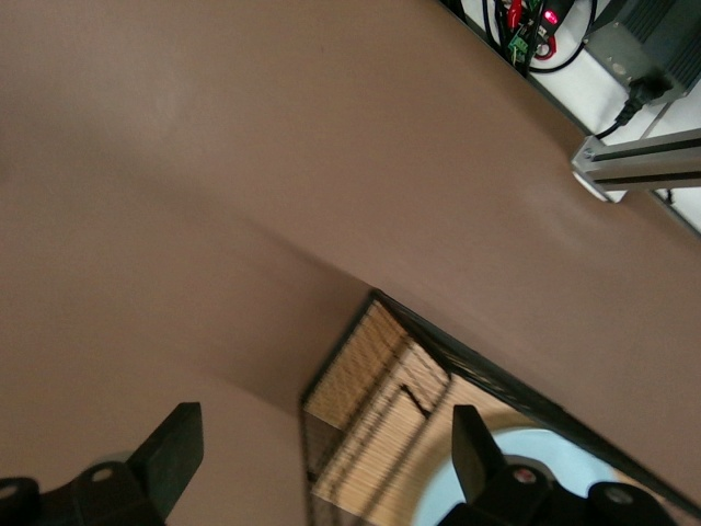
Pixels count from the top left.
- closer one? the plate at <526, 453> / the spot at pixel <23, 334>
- the plate at <526, 453>
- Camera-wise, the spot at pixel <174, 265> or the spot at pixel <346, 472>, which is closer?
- the spot at pixel <346, 472>
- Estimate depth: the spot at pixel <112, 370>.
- about 45.8 centimeters
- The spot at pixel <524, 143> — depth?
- about 48.4 centimeters
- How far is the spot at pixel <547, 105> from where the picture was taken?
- about 48.0 centimeters
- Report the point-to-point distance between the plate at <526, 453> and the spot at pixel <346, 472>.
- about 15.1 centimeters
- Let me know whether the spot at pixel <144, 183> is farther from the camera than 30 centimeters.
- yes
